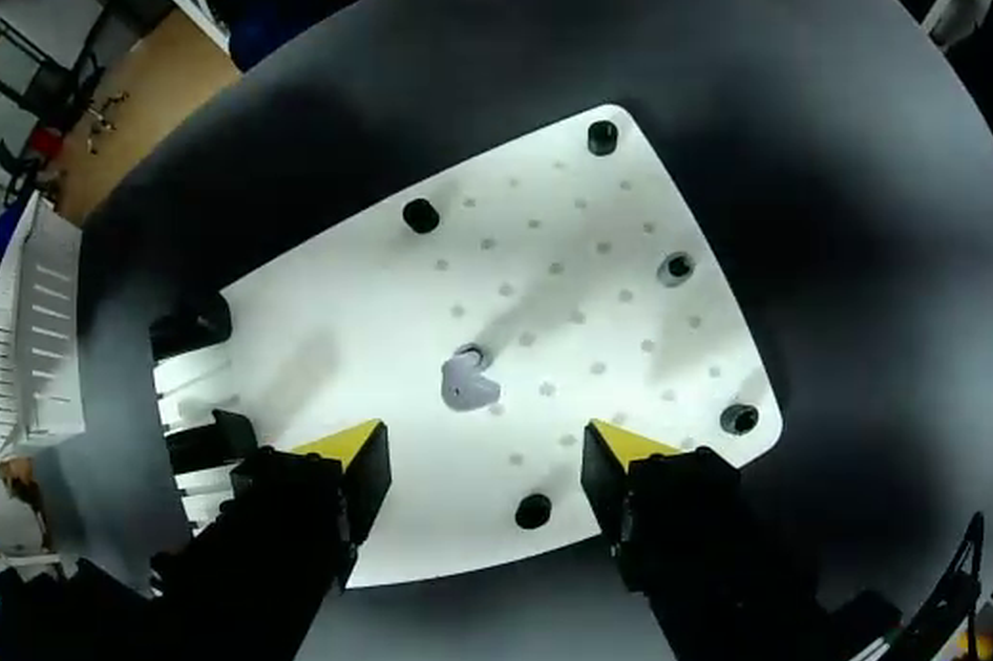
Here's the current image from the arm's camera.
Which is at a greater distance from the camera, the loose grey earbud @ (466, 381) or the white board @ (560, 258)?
Given the loose grey earbud @ (466, 381) and the white board @ (560, 258), the farther one from the lens is the white board.

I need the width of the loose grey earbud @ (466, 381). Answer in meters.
The width across the loose grey earbud @ (466, 381) works out to 0.014 m.

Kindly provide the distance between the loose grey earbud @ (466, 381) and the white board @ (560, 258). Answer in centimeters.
The distance separating the loose grey earbud @ (466, 381) and the white board @ (560, 258) is roughly 6.2 cm.

